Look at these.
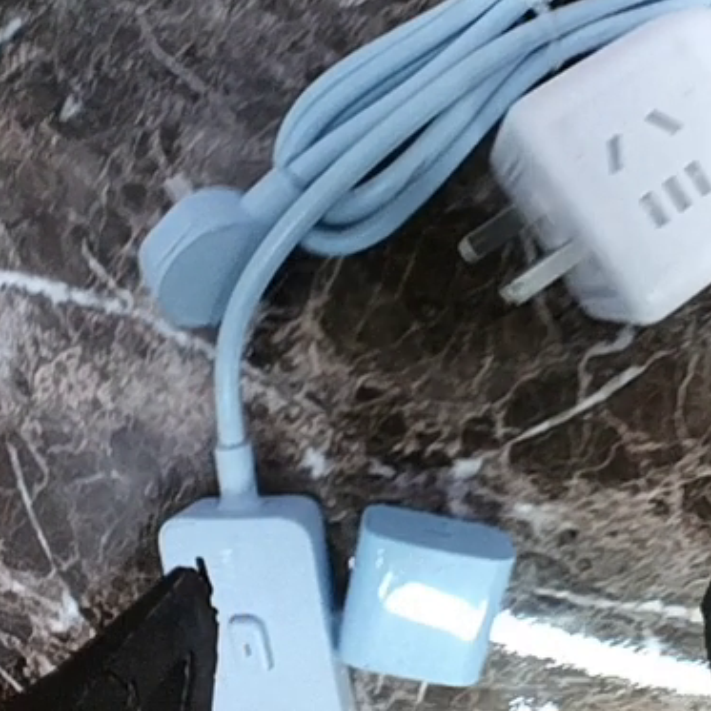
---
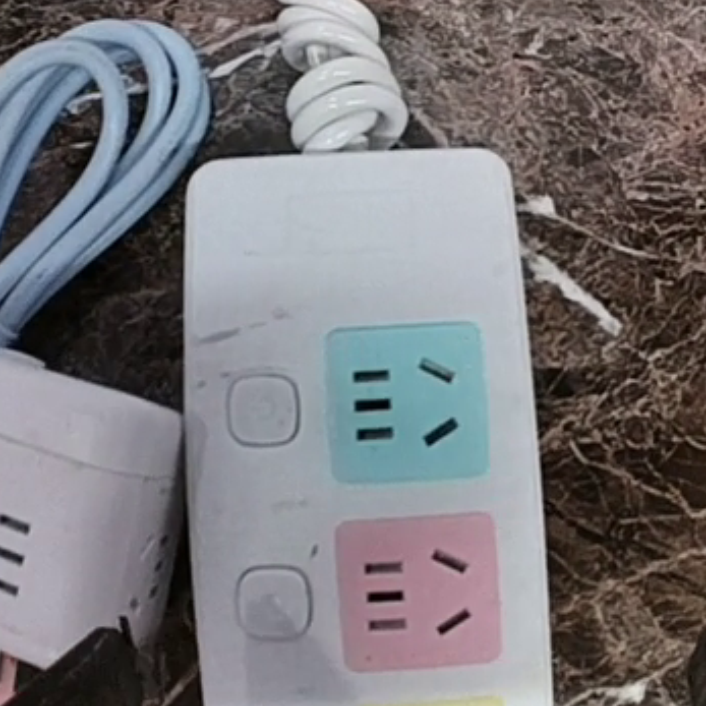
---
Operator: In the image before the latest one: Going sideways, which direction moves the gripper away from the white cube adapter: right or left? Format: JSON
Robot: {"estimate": "left"}
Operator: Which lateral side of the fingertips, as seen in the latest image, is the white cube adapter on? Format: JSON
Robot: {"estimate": "left"}
